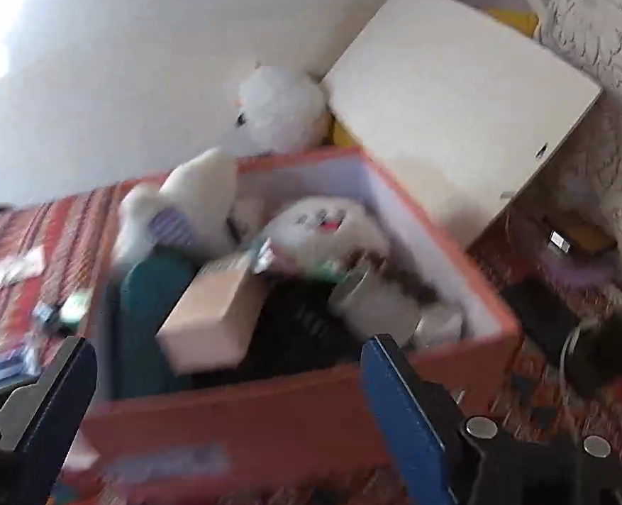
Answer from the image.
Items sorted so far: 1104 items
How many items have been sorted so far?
So far, 1104 items have been sorted.

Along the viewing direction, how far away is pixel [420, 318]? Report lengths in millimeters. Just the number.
360

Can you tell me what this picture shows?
A gripper is in front of an open reddish box filled with plush toys and assorted items, with a white board and another white plush behind it and patterned red fabric around it.

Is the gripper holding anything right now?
No, its jaws are open and nothing is held between them.

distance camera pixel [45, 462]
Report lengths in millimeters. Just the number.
67

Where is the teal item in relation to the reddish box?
Inside it, on the left side.

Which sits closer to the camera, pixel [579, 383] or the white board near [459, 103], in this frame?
pixel [579, 383]

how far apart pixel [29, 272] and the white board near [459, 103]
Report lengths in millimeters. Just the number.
713

